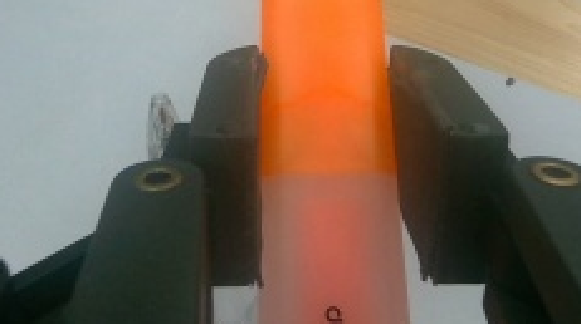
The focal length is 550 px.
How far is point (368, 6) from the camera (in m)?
0.09
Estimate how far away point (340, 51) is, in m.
0.09
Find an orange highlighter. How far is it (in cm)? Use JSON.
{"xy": [333, 297], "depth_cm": 7.3}
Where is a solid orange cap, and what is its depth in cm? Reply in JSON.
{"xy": [325, 94], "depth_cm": 8.6}
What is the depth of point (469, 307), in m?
0.22
